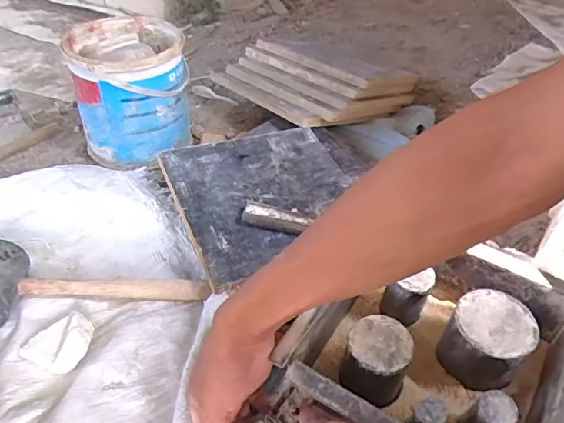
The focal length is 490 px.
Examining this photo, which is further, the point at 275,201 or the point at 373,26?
the point at 373,26

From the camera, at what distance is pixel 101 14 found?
4.083 feet

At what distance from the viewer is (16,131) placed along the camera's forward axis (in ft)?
2.719

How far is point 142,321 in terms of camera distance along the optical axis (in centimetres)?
57.6

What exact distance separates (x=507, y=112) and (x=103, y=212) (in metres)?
0.549

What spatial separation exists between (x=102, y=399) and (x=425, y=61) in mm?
1005

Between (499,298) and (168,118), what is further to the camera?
(168,118)

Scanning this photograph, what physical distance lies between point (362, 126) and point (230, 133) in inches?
9.29

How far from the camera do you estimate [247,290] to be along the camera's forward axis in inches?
15.33

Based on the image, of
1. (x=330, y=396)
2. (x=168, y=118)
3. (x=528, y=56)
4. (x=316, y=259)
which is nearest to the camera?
(x=316, y=259)

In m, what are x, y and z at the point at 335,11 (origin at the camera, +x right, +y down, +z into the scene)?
(0.159, -0.591, 1.451)

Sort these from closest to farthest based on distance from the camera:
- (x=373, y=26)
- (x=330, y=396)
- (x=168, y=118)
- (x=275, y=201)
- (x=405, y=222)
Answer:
1. (x=405, y=222)
2. (x=330, y=396)
3. (x=275, y=201)
4. (x=168, y=118)
5. (x=373, y=26)

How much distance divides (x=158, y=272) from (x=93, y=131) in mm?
256

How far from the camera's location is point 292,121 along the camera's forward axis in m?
0.802

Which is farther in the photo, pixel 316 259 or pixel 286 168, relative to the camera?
pixel 286 168

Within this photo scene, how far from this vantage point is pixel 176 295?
610mm

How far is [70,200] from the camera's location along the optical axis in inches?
26.50

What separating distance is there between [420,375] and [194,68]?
2.584 feet

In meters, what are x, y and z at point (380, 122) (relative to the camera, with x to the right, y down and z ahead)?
(0.180, -0.162, 0.899)

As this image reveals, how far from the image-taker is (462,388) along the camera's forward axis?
1.587 feet

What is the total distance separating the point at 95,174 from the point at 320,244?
462 mm

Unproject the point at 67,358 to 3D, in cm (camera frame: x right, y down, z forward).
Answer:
(-23.0, 15.7, 52.5)

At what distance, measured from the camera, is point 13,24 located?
116.6 centimetres
